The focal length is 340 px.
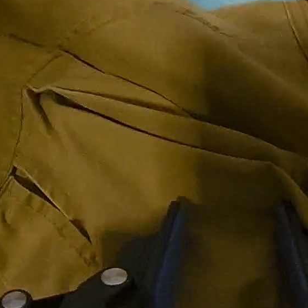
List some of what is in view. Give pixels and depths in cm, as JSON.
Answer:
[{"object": "mustard shirt", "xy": [229, 114], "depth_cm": 12.9}]

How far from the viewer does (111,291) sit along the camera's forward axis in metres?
0.08

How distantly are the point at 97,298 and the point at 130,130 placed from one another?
7.2cm

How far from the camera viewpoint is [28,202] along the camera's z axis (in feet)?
0.47

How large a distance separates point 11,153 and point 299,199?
121mm

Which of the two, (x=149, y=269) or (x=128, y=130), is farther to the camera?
(x=128, y=130)

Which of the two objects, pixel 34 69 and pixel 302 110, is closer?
pixel 302 110

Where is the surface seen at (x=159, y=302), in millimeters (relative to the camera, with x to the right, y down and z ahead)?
(0, 35, 77)

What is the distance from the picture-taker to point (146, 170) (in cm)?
12.7

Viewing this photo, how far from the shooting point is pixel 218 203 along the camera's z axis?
117 mm

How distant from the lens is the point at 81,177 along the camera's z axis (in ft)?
0.45

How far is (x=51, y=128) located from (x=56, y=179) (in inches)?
0.85

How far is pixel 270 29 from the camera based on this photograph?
15.1 cm

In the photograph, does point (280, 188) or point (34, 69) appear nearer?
point (280, 188)

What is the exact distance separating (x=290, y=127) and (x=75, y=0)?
0.12 m

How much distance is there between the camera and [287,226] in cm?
9.7

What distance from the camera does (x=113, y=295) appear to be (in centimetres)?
7.5

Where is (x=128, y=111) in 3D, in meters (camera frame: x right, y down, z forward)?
(-0.010, -0.016, 0.133)
